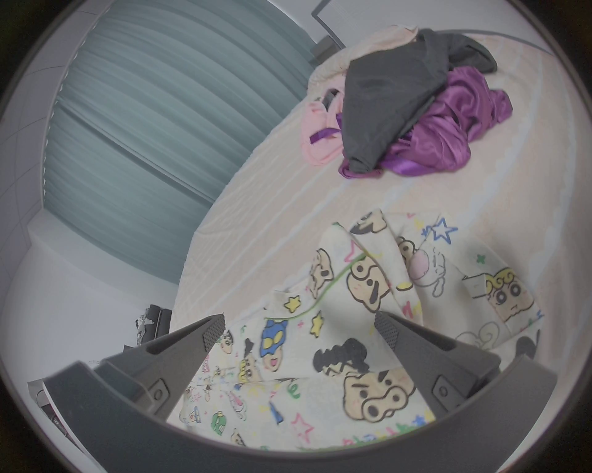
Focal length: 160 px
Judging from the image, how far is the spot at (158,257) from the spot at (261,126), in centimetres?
197.6 centimetres.

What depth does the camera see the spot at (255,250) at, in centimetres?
33.0 centimetres.

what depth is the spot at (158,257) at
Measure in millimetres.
1661 millimetres.

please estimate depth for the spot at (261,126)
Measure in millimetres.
1182 millimetres.

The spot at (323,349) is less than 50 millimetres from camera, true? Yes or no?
No.

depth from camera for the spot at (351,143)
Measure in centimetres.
18.2 centimetres.

